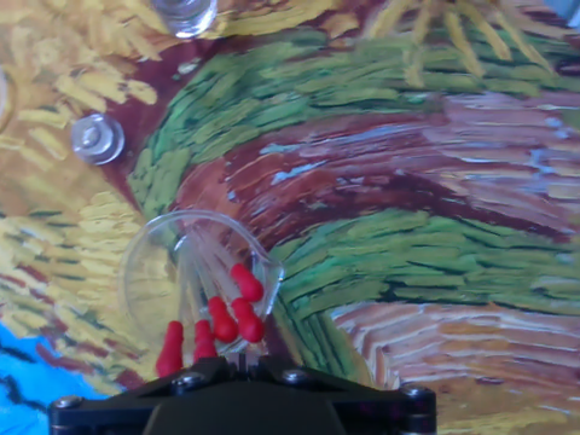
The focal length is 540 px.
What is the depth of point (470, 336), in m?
0.41
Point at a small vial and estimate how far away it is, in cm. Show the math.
Pixel: (98, 139)
Endpoints: (71, 139), (125, 139)
Apparent span = 125 − 71 = 54 px
Real span ≈ 4.0 cm
Depth = focal length × real span / apparent span = 540 × 4.0 / 54 = 40.0 cm
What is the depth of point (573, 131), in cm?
40.2
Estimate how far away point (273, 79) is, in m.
0.41
